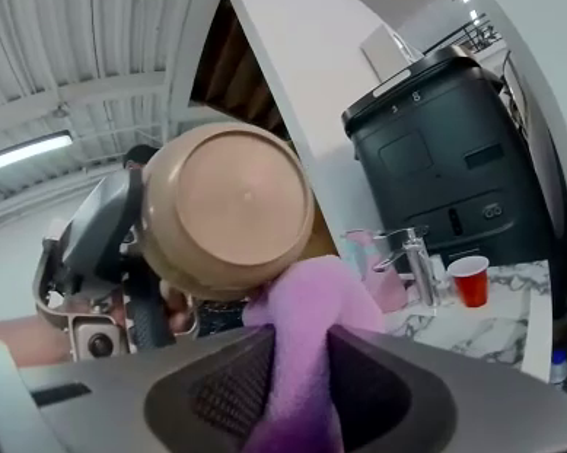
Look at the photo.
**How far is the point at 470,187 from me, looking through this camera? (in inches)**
19.5 inches

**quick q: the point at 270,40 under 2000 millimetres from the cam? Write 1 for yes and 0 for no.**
1

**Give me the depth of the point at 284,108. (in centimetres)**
94.1 centimetres

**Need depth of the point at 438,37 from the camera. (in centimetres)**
326.2 centimetres

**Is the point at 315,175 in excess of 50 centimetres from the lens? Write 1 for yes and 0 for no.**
1

